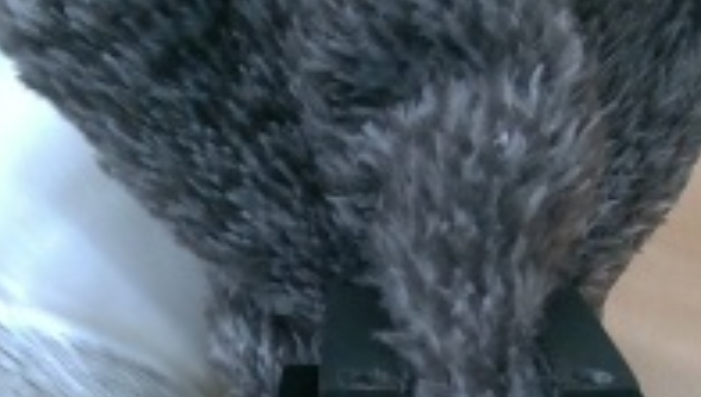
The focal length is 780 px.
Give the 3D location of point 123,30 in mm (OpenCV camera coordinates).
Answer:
(-26, -19, 93)

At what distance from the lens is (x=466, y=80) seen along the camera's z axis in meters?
0.084

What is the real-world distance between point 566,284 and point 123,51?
60mm

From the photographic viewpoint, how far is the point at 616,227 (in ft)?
0.349

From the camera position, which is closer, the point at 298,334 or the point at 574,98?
the point at 574,98

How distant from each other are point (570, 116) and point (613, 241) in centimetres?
3.1

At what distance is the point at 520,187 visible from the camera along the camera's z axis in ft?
0.265

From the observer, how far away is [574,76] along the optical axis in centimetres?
8.3

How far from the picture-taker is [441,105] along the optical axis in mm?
84

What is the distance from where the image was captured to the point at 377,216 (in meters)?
0.087

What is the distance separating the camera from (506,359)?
7.8 centimetres

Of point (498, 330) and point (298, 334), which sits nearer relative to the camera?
point (498, 330)

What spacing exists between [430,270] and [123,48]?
1.75 inches

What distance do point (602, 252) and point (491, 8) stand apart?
0.135 feet

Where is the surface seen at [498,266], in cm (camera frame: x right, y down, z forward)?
(1.5, 0.7, 8.0)

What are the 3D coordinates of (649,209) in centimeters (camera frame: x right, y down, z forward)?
(4.2, 0.2, 10.9)

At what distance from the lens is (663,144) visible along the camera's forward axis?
0.104 m

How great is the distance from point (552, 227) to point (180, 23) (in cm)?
4.8

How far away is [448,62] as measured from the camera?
0.084 metres

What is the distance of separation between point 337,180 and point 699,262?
166 millimetres
